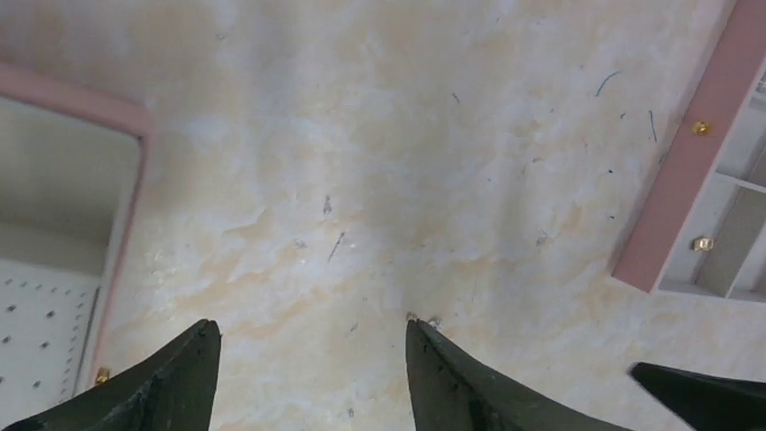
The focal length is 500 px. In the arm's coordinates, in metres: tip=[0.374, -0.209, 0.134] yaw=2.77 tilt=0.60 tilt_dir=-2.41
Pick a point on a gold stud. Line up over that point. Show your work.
Gold stud: pixel (704, 242)
Spot straight below the gripper: (242, 226)
Error right in the image ≈ 0.346 m
Error up in the image ≈ -0.038 m
Image right, in the arm's axes = (cos(yaw), sin(yaw)) = (cos(2.77), sin(2.77)) = (-0.932, 0.363)
Image up, in the arm's axes = (-sin(yaw), cos(yaw)) = (-0.363, -0.932)
Move = error right × image right + error up × image up = 0.346 × (-0.932, 0.363) + (-0.038) × (-0.363, -0.932) = (-0.309, 0.161) m
Goal = tip + move = (0.374, -0.209) + (-0.309, 0.161) = (0.065, -0.048) m
Length of the move = √((-0.309)² + 0.161²) = 0.348 m
Lined up to begin with (within 0.02 m)? 0.348 ≥ 0.02, so no
